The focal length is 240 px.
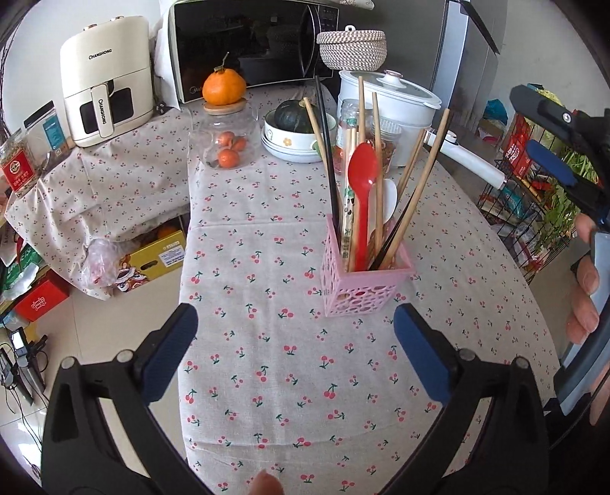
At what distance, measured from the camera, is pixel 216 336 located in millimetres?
241

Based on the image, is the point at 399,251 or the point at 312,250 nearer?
the point at 399,251

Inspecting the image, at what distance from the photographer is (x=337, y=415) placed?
0.619 feet

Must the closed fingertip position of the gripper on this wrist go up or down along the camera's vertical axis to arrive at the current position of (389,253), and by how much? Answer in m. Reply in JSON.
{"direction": "up", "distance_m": 0.021}

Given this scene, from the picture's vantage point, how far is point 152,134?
43.4 cm

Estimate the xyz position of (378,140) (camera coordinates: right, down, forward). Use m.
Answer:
(0.074, -0.088, 0.186)

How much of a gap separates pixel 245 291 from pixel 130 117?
470 millimetres

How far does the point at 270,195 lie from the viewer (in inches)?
15.55

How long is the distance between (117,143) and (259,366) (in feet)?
1.748

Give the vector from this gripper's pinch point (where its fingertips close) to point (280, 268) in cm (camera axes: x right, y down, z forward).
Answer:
(-1.8, 0.3, 17.7)

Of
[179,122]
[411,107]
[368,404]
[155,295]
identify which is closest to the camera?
[368,404]

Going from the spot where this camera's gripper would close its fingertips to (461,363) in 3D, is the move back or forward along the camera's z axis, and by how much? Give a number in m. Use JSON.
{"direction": "back", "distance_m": 0.072}

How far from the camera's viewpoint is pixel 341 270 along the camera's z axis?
192 mm

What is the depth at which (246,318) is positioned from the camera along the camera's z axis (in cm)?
26.0

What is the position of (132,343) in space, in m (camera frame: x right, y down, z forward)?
(-0.445, 0.286, 0.486)

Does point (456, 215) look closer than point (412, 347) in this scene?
No

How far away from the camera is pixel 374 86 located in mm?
345

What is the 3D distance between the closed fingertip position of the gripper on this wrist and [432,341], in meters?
0.079

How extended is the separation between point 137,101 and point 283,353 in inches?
22.49

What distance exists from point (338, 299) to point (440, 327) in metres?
0.162

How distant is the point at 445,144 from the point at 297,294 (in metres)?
0.429

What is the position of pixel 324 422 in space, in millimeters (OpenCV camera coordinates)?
(31, 187, 184)

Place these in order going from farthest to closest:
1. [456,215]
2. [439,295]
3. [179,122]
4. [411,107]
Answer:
[179,122] > [456,215] > [411,107] > [439,295]

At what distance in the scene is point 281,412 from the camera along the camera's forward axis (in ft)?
0.625

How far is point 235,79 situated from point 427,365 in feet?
1.483

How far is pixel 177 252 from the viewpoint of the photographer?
1.971 ft

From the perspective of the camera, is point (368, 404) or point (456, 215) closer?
point (368, 404)
